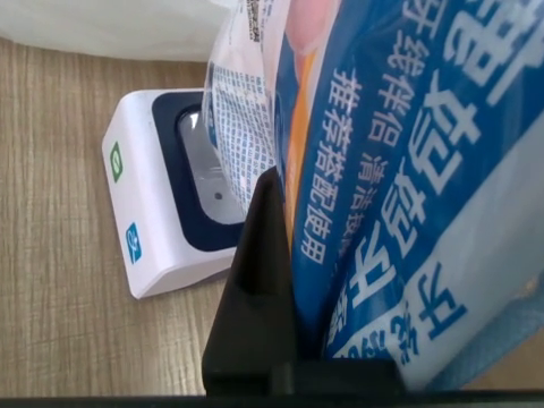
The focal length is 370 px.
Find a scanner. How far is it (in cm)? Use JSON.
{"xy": [166, 193], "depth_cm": 16.8}
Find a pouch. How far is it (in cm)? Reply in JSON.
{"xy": [415, 170], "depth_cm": 5.7}
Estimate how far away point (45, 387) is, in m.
0.162
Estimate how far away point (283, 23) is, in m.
0.081
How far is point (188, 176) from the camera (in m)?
0.176
